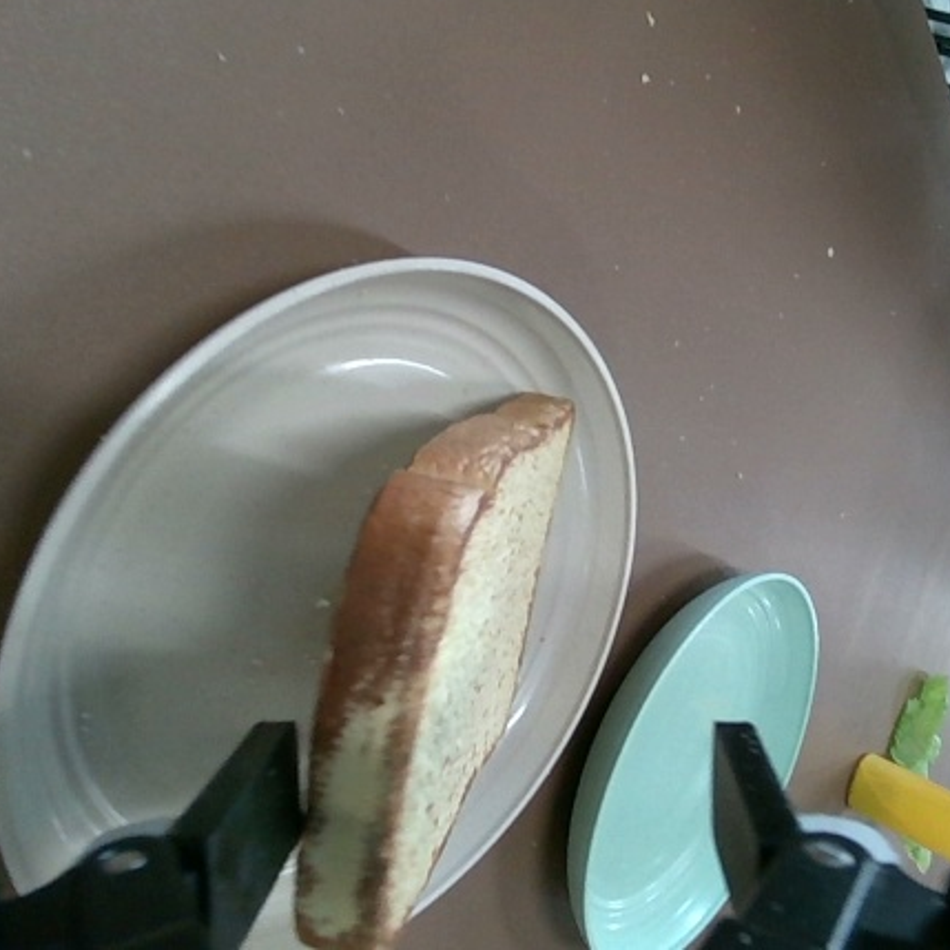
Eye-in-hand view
In the gripper's frame, the slice at [443, 572] sits relative to its pointing line, up or down, at 4 cm up.
The approach depth from the fingertips to the blue plate at [738, 652] is about 26 cm.
From the hand's current position, the blue plate at [738, 652] is to the right.
